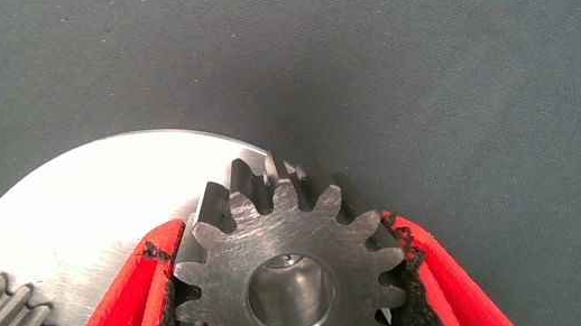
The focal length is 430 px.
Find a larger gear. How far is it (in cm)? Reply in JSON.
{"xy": [291, 279], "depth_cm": 8.3}
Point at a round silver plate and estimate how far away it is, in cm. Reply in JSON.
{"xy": [62, 233], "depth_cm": 12.2}
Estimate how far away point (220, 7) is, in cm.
12.3
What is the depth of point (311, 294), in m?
0.080
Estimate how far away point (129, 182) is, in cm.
12.1
